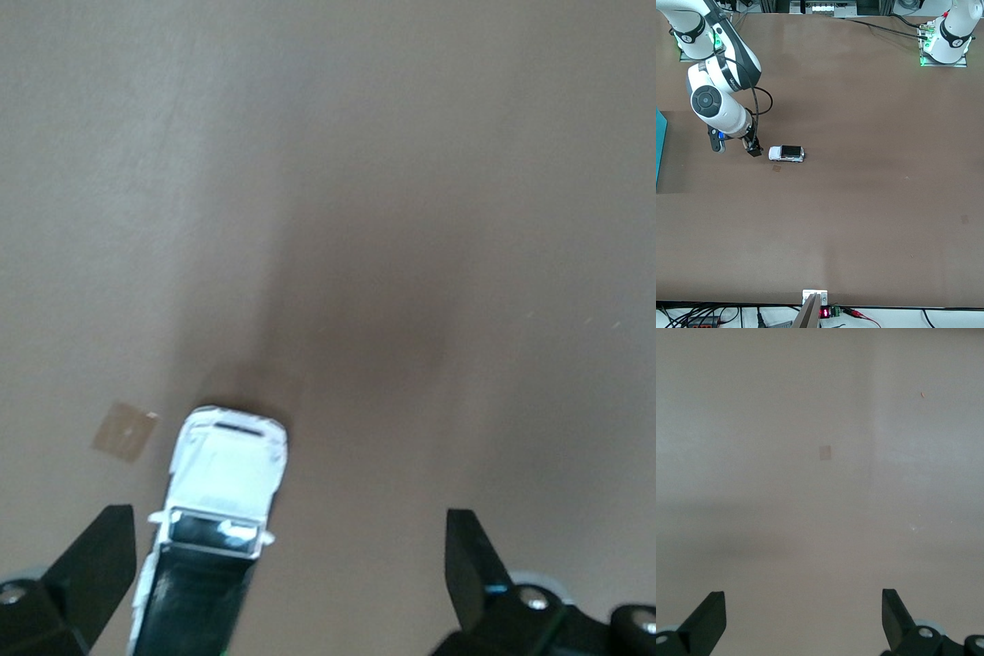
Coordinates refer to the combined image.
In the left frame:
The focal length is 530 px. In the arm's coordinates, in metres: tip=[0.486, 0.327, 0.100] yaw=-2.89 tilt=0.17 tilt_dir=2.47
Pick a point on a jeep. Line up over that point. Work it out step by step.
Jeep: pixel (215, 525)
Spot straight below the gripper: (284, 395)
Error right in the picture ≈ -0.033 m
Error up in the picture ≈ -0.041 m
Picture right, in the arm's axes = (cos(yaw), sin(yaw)) = (cos(-2.89), sin(-2.89)) = (-0.969, -0.249)
Picture up, in the arm's axes = (-sin(yaw), cos(yaw)) = (0.249, -0.969)
Move = error right × picture right + error up × picture up = -0.033 × (-0.969, -0.249) + (-0.041) × (0.249, -0.969) = (0.022, 0.048) m
New position = tip + move = (0.486, 0.327) + (0.022, 0.048) = (0.508, 0.375) m
Length of the move = √(0.022² + 0.048²) = 0.053 m
Lined up before the move (within 0.02 m)? 0.053 ≥ 0.02, so no
